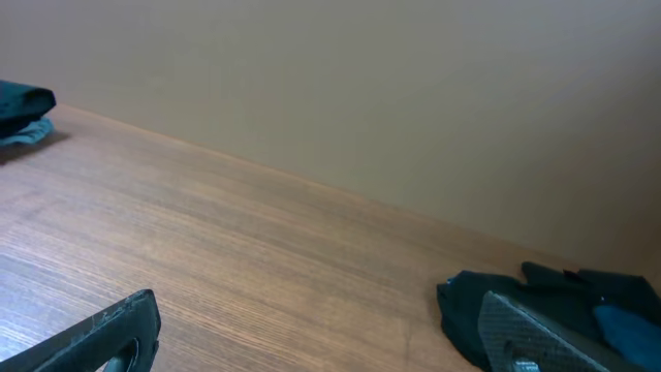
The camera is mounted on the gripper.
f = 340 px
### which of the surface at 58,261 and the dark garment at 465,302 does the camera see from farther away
the dark garment at 465,302

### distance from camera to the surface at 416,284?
43.2 centimeters

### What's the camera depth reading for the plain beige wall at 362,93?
56.3 centimeters

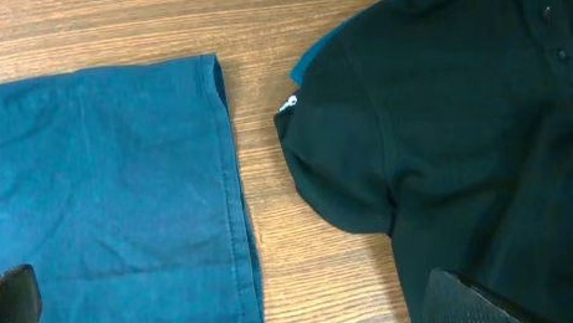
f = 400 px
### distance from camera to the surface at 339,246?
31.6 centimeters

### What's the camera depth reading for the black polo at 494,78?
33.0 centimeters

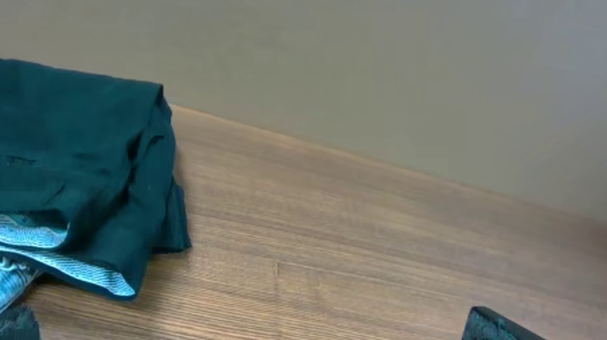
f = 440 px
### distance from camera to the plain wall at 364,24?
56.6 centimeters

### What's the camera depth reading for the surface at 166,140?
38.9 centimeters

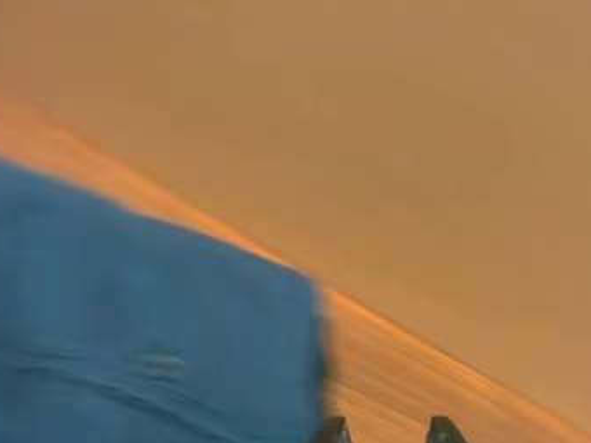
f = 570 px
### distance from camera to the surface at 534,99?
38.0 centimeters

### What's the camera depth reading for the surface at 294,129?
44.8 centimeters

